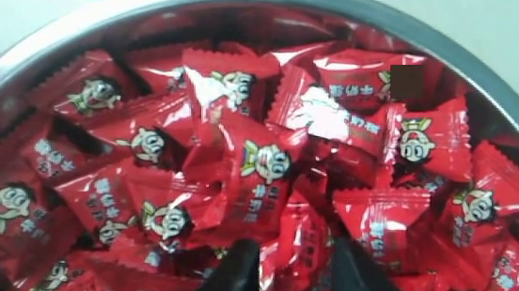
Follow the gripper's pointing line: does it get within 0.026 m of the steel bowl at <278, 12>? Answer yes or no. No
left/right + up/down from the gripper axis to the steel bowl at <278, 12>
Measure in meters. 0.006 m to the left, then 0.061 m up
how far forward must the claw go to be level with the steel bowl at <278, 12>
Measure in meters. Approx. 0.057 m
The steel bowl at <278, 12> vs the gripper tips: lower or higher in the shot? Higher
